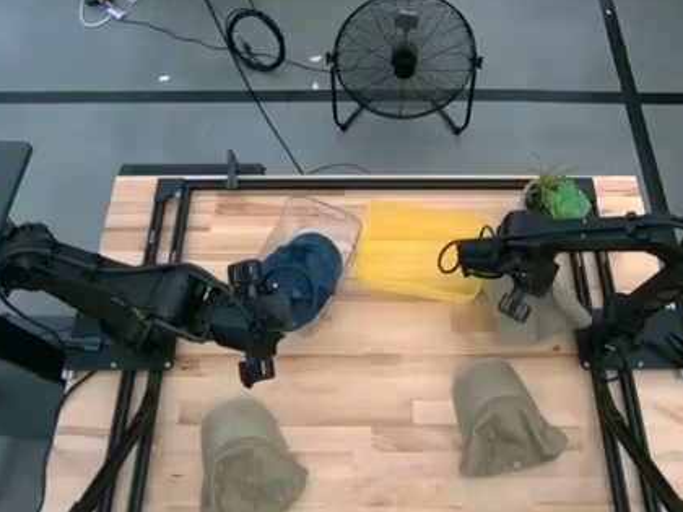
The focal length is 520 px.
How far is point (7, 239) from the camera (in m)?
0.685
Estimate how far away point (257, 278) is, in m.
0.776
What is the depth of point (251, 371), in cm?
75.3
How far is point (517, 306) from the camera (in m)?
0.912
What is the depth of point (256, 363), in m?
0.751
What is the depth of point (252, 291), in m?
0.791
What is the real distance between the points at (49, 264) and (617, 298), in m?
0.872
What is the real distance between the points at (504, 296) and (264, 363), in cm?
44.0
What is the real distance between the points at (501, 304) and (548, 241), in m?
0.216
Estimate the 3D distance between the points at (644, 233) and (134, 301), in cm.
64.7
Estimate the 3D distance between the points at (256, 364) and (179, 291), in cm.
18.7
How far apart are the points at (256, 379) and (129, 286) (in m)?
0.227
